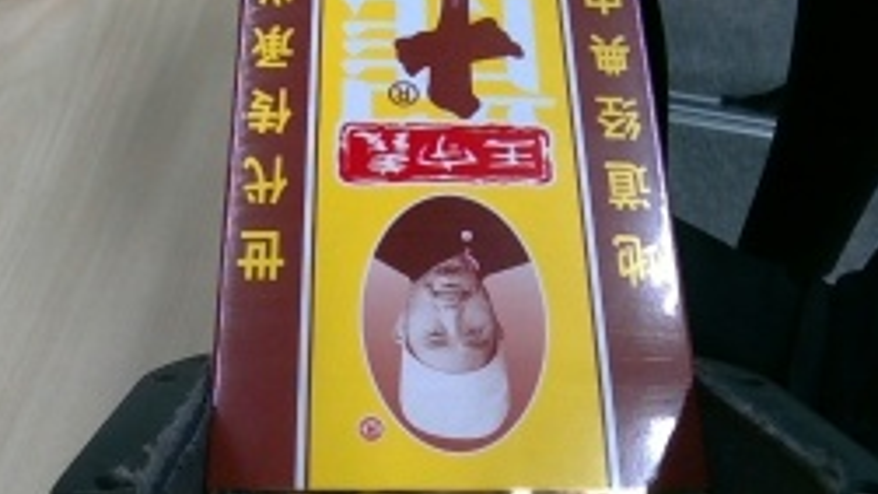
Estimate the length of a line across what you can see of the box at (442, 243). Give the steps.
Actual size ≈ 5.1 cm
Endpoints: (225, 243), (669, 243)
Apparent size = 669 − 225 = 444 px
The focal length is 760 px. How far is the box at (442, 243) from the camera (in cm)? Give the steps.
Depth = focal length × actual size / apparent size = 760 × 5.1 / 444 = 8.7 cm
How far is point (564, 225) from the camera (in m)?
0.09
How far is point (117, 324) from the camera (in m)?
0.22
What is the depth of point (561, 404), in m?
0.08
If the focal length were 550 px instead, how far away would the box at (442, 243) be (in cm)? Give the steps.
Depth = focal length × actual size / apparent size = 550 × 5.1 / 444 = 6.3 cm
